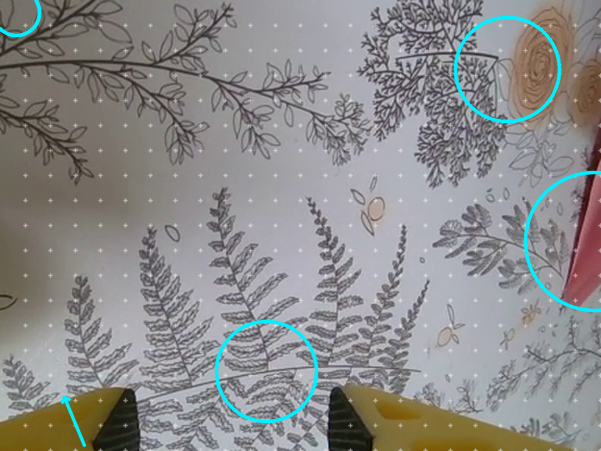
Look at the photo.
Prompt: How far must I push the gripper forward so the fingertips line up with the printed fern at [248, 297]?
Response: about 46 mm

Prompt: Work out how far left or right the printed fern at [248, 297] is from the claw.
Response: right 4 mm

